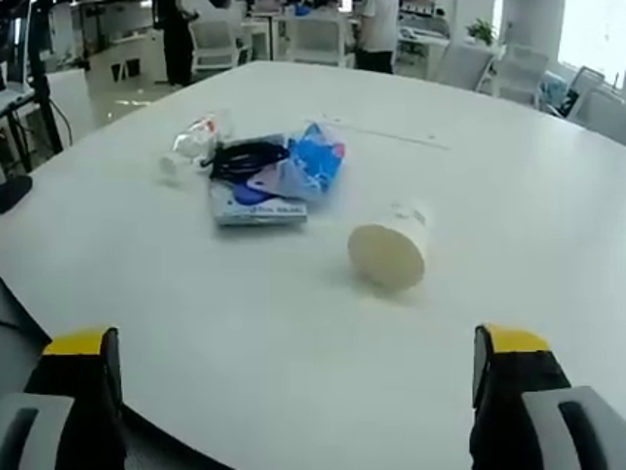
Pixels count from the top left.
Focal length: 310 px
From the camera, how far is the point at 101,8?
380.7cm
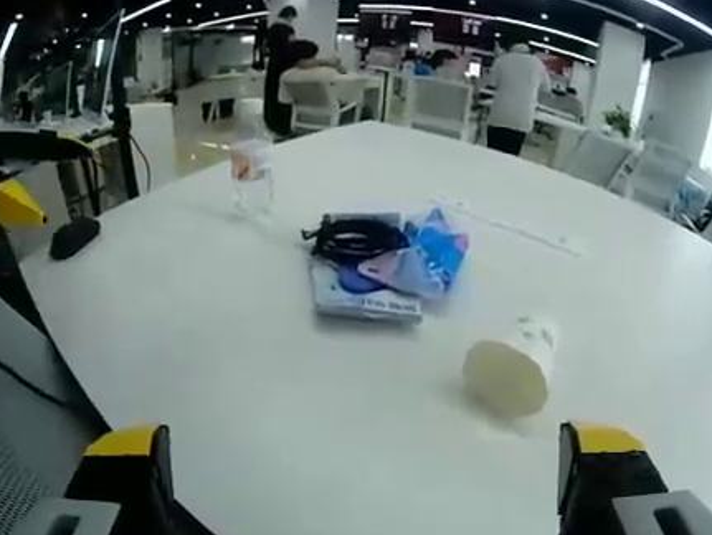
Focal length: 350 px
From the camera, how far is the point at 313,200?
57.8cm
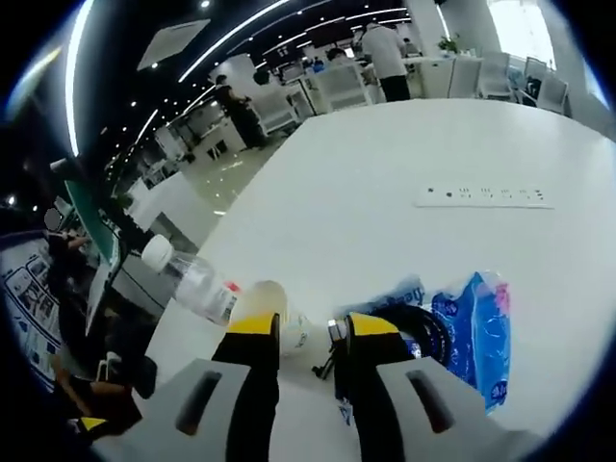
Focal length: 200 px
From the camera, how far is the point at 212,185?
322.1cm
